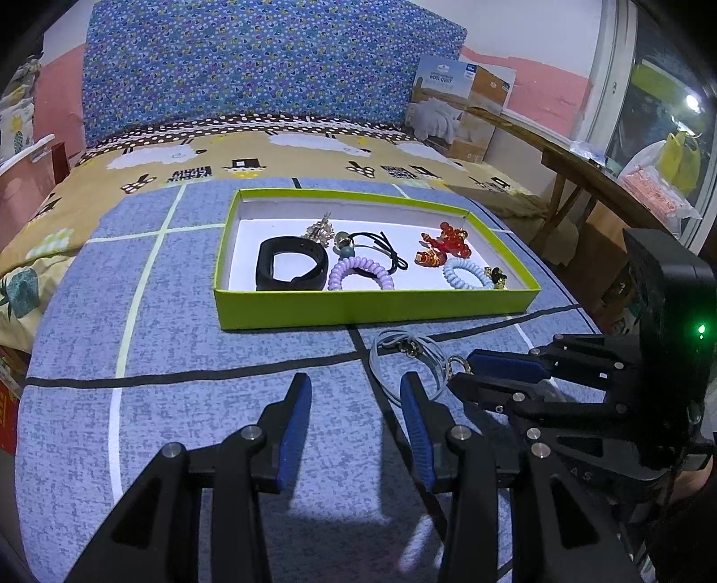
Give the depth of the spot at pixel (x=243, y=155) relative to the camera. Report lengths in cm.
Answer: 61.4 cm
Give the depth of the spot at pixel (x=383, y=445) relative to the camera. Report lengths in cm.
Answer: 13.3 cm
Give the depth of the spot at pixel (x=455, y=148) relative to the camera. Report lengths in cm.
Answer: 109.2 cm
Give the depth of the spot at pixel (x=330, y=265) relative to the camera. Report lengths in cm.
Answer: 22.7 cm
